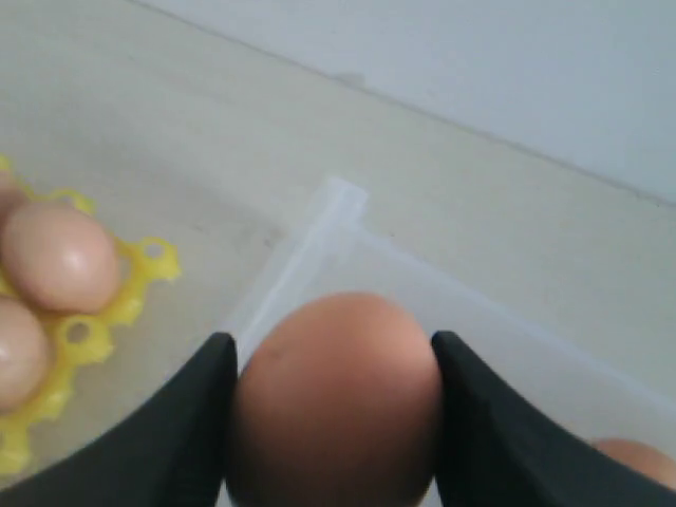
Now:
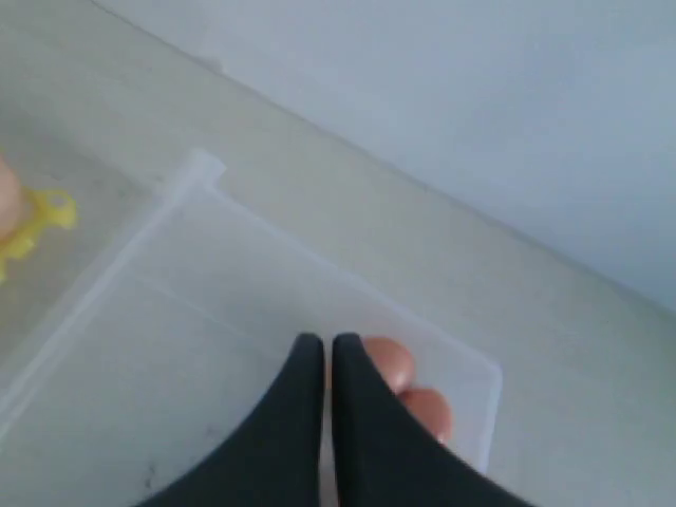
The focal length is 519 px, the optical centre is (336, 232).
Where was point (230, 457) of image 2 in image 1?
on the gripper
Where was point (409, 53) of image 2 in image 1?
[627, 27]
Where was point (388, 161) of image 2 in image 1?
[603, 179]
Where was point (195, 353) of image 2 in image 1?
hidden
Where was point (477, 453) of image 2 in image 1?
out of view
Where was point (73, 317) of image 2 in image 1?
hidden
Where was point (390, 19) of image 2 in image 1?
out of view
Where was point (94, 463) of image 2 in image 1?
out of view
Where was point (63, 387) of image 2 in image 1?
hidden
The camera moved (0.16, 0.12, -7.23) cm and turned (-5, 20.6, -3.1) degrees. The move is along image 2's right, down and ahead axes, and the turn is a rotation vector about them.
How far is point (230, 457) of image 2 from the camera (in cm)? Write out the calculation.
In image 1: it moves with the camera, so can't triangulate
Depth by eye ≈ 7.1 cm
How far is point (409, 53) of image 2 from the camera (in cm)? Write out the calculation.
In image 1: (627, 27)
Lens distortion: small
Without the rotation = (627, 27) rotated by (5, -20.6, 3.1) degrees = (431, 12)
Shift in y = 12 − 53 = -41 px
Pixels from centre = 12 − 232 = -220 px
Depth = (focal length × move down − pixels from centre × move ahead) / shift = (519 × 0.12 − (-220) × (-7.23)) / (-41) = (62.28 − 1590.6) / (-41) = -1528.32 / (-41) = 37.3 cm
